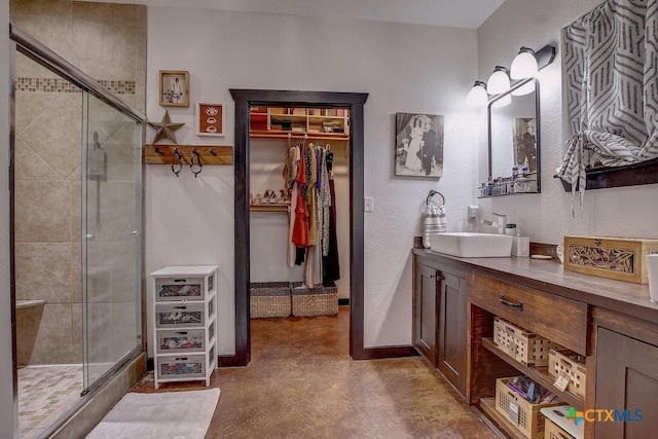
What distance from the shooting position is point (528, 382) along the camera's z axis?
5.36 feet

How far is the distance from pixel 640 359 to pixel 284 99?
2298mm

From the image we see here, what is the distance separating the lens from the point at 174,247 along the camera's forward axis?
238 centimetres

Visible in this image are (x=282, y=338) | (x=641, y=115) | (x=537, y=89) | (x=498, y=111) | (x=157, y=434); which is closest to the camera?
(x=641, y=115)

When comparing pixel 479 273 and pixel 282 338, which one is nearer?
pixel 479 273

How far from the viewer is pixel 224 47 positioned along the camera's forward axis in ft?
7.88

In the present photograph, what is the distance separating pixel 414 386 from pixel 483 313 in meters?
0.72

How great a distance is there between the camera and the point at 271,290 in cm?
355

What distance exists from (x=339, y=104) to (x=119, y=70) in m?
1.58

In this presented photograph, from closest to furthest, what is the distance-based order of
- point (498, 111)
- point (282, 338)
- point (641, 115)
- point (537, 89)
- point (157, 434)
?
point (641, 115), point (157, 434), point (537, 89), point (498, 111), point (282, 338)

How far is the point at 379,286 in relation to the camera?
2547mm

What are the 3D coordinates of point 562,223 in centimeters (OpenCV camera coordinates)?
(129, 2, 184)

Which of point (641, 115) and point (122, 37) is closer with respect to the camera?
point (641, 115)

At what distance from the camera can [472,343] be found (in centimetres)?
176

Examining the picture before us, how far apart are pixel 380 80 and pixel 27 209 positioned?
2650mm

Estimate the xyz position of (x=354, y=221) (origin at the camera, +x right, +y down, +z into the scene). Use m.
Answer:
(0.19, 0.02, 2.50)

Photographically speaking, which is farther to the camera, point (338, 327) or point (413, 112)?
point (338, 327)

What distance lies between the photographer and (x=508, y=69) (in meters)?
2.27

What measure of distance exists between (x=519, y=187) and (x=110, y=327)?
8.94ft

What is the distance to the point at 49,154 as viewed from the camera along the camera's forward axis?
229 centimetres

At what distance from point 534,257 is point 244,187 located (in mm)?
1913

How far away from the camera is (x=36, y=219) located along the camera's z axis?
2275 millimetres

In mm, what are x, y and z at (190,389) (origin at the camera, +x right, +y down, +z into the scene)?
(-873, 1071, 2102)
